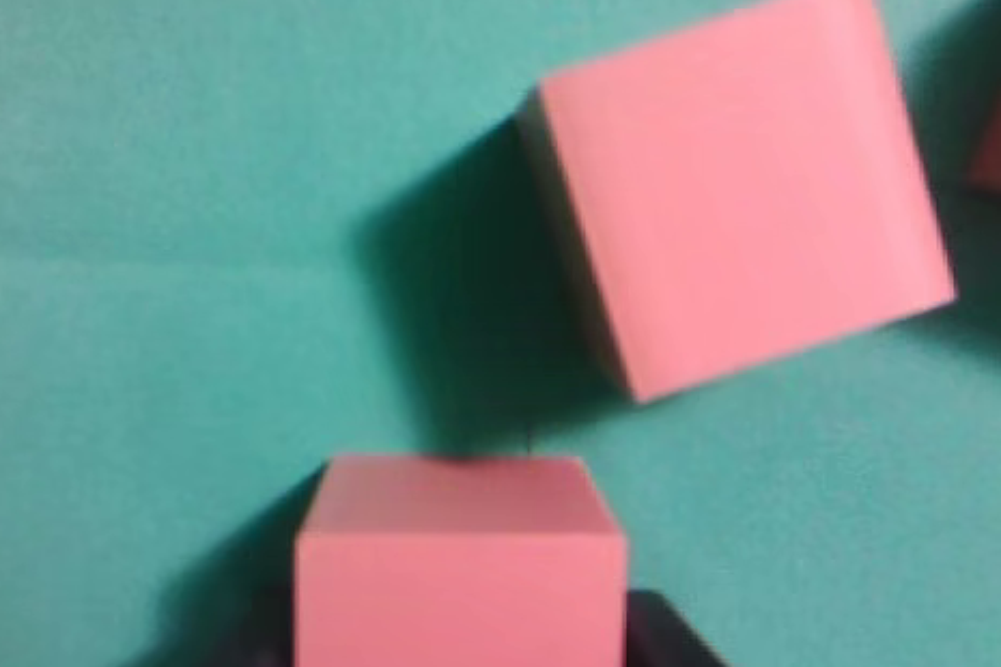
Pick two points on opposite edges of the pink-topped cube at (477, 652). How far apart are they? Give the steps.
Actual span ≈ 3.0 cm
Edge pixels: (295, 651), (620, 654)
Span in pixels = sqrt((620 - 295)^2 + (654 - 651)^2) = 325 px
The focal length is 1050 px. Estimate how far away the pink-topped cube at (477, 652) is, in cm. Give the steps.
Depth = focal length * actual span / span in pixels = 1050 * 3.0 / 325 = 9.7 cm
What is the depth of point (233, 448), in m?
0.13
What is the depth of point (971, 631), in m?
0.13
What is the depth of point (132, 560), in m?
0.13
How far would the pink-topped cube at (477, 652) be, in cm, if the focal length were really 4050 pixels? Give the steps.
Depth = focal length * actual span / span in pixels = 4050 * 3.0 / 325 = 37.4 cm
